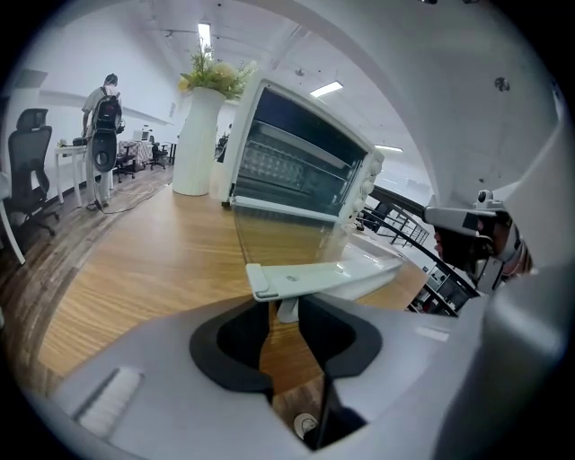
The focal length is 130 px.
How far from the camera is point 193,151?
0.230m

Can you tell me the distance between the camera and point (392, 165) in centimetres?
416.2

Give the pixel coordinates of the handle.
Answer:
[314,276]

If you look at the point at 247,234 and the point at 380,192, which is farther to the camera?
the point at 380,192

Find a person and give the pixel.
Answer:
(93, 101)

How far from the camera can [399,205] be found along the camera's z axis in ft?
2.628

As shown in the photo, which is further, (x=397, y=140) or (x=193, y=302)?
(x=397, y=140)

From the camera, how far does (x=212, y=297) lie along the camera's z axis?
0.336 ft

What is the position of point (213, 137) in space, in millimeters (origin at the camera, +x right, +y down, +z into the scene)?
(-157, -198, 244)

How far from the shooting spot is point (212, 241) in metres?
0.171

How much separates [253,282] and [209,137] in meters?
0.307

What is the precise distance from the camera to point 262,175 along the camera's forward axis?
0.279 meters

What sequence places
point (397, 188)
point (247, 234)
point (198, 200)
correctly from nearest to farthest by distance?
point (247, 234) < point (198, 200) < point (397, 188)

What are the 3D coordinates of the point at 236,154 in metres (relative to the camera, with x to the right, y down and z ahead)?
(-0.083, -0.128, 0.210)

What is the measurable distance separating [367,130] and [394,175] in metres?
2.027

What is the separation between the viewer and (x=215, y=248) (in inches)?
6.34

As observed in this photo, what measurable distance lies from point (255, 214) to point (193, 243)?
155 mm

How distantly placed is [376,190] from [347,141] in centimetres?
89.0

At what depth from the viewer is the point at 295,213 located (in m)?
0.331
